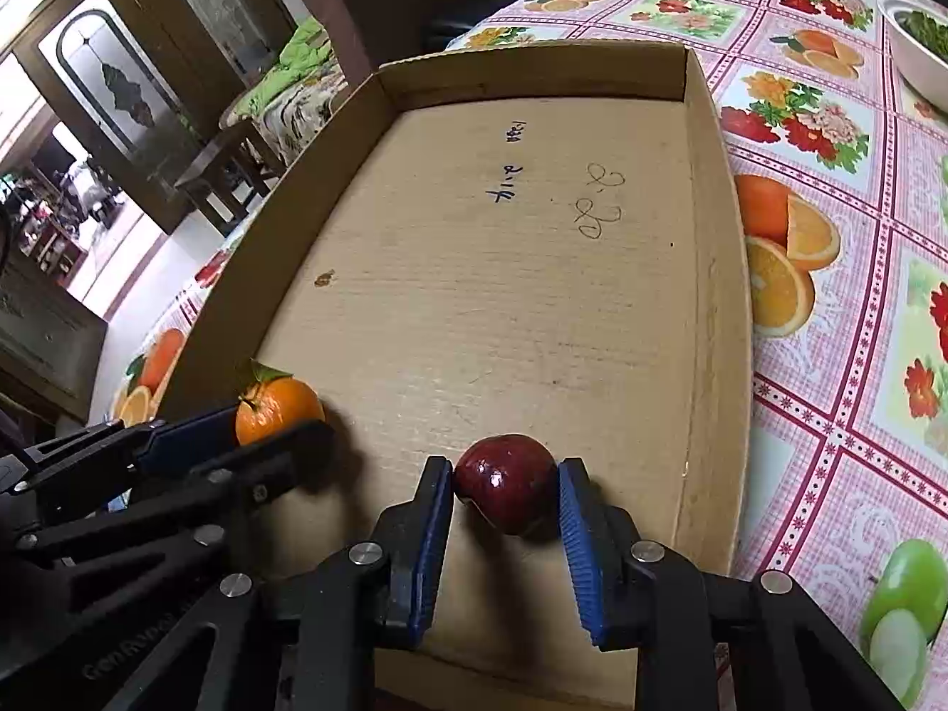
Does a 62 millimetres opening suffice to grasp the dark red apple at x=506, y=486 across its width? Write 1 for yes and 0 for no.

1

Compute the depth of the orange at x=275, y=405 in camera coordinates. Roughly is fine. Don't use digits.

One hundred thirty-five millimetres

